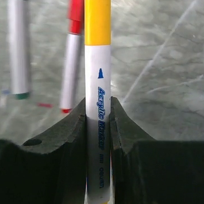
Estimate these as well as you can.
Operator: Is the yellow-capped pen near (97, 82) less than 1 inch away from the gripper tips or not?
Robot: nope
